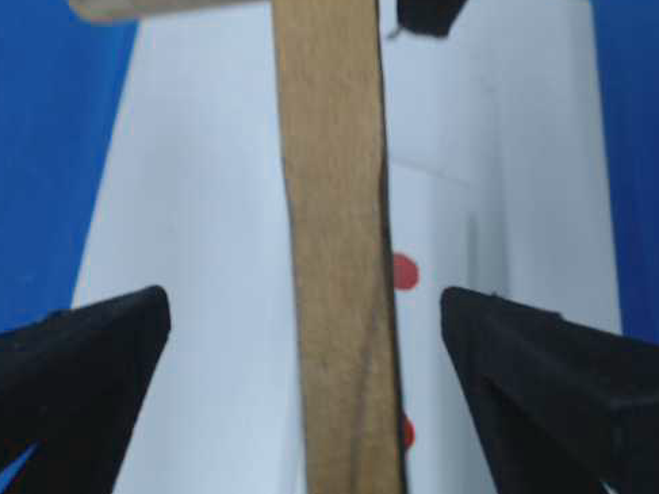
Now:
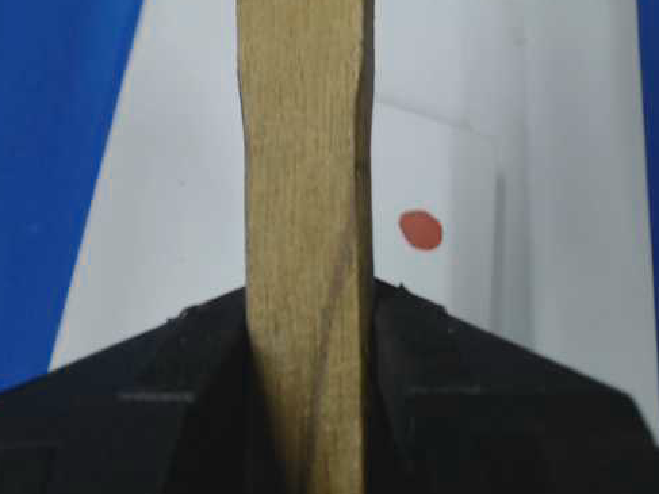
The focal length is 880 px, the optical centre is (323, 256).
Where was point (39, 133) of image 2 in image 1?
[40, 186]
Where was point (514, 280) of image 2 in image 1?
hidden
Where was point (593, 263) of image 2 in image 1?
[564, 298]
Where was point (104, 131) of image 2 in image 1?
[101, 184]
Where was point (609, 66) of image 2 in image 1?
[573, 114]
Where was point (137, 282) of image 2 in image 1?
hidden
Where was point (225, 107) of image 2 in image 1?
[214, 159]
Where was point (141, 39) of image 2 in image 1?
[134, 97]
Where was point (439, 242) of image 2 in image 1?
[416, 282]
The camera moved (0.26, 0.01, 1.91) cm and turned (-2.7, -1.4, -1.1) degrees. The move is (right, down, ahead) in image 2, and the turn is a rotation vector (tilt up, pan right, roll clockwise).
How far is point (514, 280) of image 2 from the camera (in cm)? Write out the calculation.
Match in image 1: hidden, so can't triangulate
Depth by eye ≈ 34.6 cm
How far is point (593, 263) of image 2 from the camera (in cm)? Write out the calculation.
Match in image 1: (564, 298)
Lens distortion: small
Without the rotation = (564, 298) rotated by (2.7, 1.4, 1.1) degrees = (586, 261)
Parallax in x = 586 - 593 = -7 px, too small to triangulate
Depth by eye ≈ 36.0 cm
